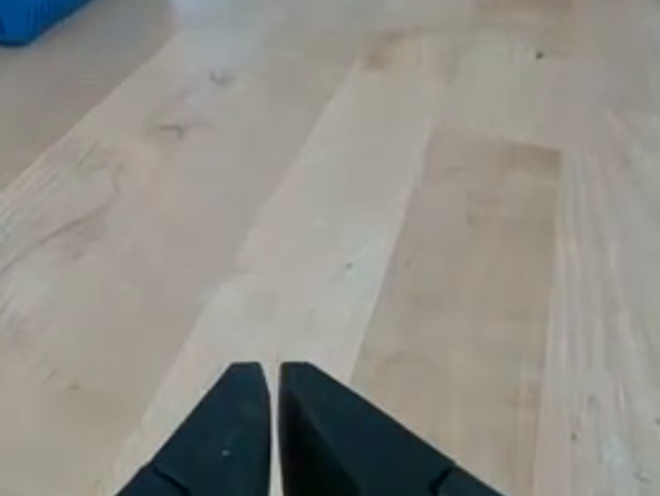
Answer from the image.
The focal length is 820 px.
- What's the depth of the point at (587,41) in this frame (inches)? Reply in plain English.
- It's about 16.7 inches away.
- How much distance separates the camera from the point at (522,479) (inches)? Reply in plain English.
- About 7.8 inches.
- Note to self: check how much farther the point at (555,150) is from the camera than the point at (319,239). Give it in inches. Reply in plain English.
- Estimated 2.3 inches.
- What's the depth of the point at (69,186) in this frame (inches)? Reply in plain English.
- Somewhere near 11.4 inches.
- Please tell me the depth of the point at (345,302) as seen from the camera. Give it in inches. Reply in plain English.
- The depth is 9.7 inches.
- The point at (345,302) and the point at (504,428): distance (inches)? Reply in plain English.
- 2.3 inches or so.
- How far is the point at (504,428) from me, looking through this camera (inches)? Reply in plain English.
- Roughly 8.3 inches.
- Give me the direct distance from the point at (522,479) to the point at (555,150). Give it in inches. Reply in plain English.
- roughly 6.5 inches
